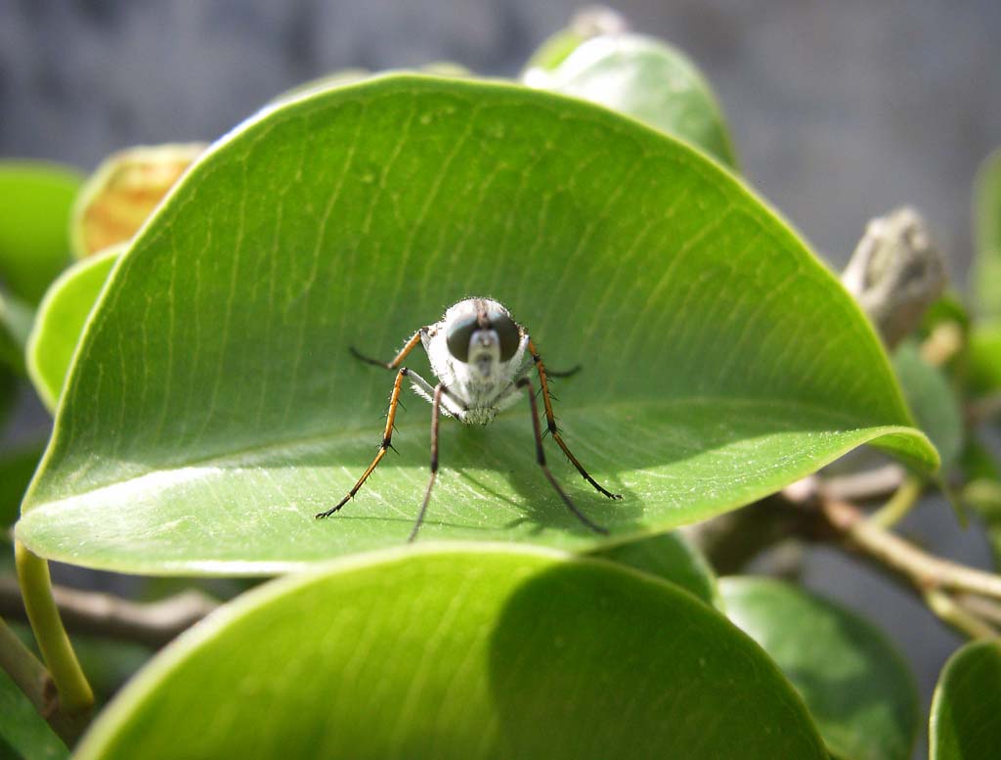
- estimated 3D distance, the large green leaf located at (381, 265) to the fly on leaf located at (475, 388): 6 mm
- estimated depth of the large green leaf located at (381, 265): 50 mm
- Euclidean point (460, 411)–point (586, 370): 5 mm
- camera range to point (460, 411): 52 mm
